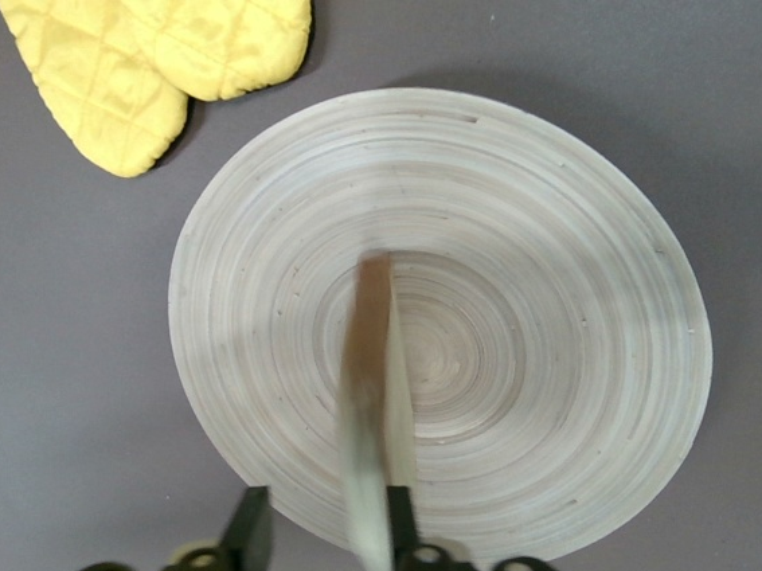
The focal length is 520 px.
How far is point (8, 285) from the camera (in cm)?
41.3
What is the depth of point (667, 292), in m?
0.247
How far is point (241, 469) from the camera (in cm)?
36.5
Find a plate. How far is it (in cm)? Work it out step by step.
Location: (534, 335)
Opposite edges: (169, 288), (711, 363)
Size in pixels = √((711 - 169)² + (363 - 288)²) = 547 px
True size ≈ 29.4 cm
Distance = focal length · true size / size in pixels = 520 · 29.4 / 547 = 27.9 cm
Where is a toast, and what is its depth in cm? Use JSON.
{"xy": [370, 403], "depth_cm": 18.4}
